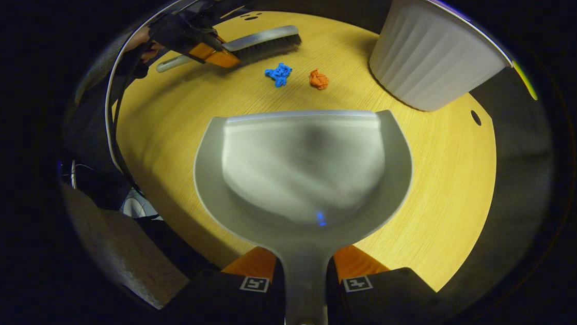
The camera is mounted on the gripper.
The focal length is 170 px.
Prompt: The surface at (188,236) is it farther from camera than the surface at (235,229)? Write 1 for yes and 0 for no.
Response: 1

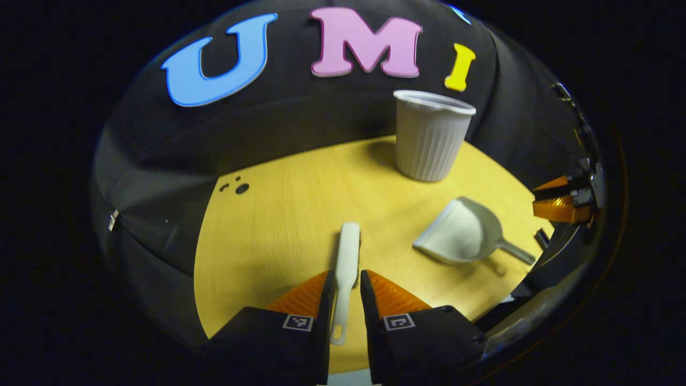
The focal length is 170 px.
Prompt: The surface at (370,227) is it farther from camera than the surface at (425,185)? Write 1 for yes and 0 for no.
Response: 0

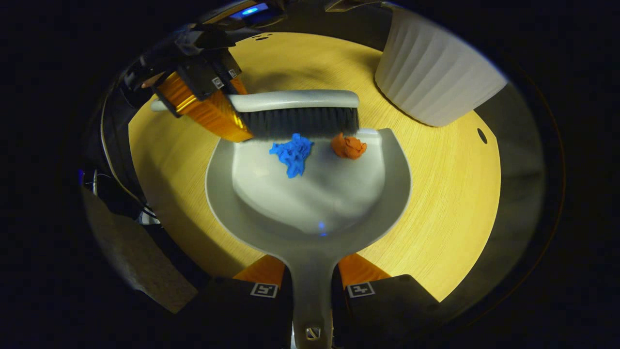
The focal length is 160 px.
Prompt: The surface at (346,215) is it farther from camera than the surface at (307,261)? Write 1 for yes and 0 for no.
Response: 1

